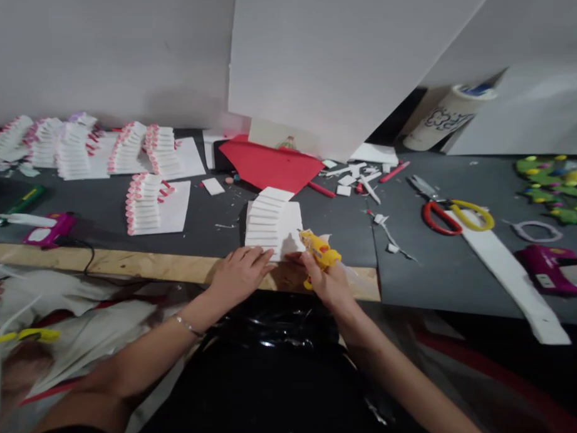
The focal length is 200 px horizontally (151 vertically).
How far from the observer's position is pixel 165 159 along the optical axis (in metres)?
0.474

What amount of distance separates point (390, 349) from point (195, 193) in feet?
1.691

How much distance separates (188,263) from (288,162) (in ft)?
1.347

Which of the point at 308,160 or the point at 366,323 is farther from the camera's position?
the point at 308,160

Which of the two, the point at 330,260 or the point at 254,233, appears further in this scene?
the point at 254,233

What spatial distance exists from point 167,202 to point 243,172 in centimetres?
21.4

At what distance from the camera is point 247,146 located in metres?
0.551

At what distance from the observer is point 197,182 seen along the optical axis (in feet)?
1.584

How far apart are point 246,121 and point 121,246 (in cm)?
58.9

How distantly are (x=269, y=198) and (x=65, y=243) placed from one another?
46.2 centimetres

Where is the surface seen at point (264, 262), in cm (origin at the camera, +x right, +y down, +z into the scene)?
(-4.5, 11.0, 35.5)

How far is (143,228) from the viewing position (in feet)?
1.258

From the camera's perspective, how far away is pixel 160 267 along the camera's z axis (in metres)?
0.357

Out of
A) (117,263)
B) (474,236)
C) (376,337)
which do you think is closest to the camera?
(376,337)

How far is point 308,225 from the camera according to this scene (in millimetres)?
462

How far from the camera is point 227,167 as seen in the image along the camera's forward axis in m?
0.523

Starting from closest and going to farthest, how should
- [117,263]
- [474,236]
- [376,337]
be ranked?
[376,337] → [117,263] → [474,236]

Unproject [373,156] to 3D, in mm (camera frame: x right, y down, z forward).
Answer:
(225, -221, 608)

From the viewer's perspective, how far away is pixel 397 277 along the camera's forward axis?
0.418 metres

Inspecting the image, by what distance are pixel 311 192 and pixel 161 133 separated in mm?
442

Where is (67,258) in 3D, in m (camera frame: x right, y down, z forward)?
(-0.467, 0.120, 0.332)

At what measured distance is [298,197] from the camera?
1.651 feet
